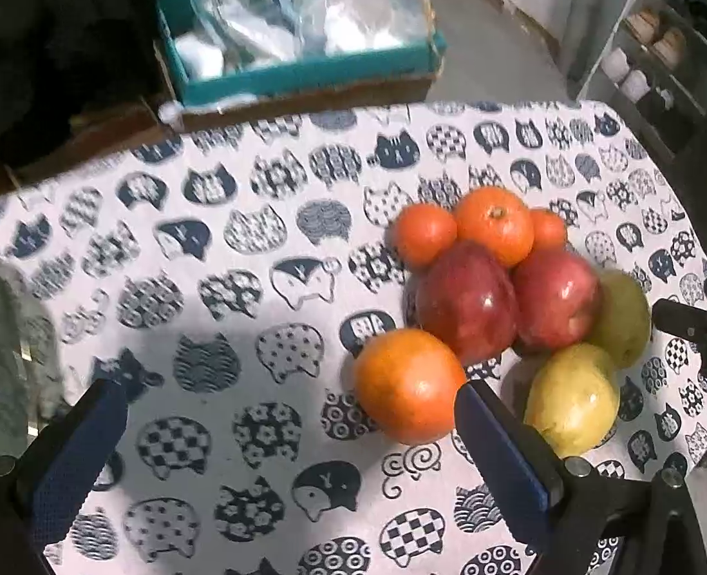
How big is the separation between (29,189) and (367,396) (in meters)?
0.296

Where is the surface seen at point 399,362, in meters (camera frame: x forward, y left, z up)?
(0.191, -0.023, -0.036)

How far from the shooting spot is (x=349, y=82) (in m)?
0.434

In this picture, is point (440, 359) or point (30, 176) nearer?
point (440, 359)

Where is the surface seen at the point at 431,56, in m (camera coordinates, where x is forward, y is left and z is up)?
(0.451, -0.113, 0.299)

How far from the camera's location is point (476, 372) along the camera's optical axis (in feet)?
0.854

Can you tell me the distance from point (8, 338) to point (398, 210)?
12.13 inches

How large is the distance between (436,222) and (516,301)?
0.240 feet

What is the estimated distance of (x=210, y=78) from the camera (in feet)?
1.144

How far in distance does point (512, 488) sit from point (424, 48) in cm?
50.2

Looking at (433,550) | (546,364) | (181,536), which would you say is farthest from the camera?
(546,364)

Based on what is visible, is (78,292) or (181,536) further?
(78,292)

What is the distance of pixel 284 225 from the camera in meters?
0.271

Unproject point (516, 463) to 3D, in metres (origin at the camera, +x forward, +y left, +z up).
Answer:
(0.079, -0.039, -0.040)

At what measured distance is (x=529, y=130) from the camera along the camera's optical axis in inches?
13.88

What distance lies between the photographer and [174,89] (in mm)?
381

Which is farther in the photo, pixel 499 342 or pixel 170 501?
pixel 499 342

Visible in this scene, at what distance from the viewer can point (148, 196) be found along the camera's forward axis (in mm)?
242

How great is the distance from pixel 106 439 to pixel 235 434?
0.402 feet

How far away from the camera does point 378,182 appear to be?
0.996ft

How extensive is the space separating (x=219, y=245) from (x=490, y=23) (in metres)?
1.595

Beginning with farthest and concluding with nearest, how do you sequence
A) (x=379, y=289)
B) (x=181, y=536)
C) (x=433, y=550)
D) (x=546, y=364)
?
(x=379, y=289), (x=546, y=364), (x=433, y=550), (x=181, y=536)

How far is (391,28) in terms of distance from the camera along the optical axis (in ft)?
1.445
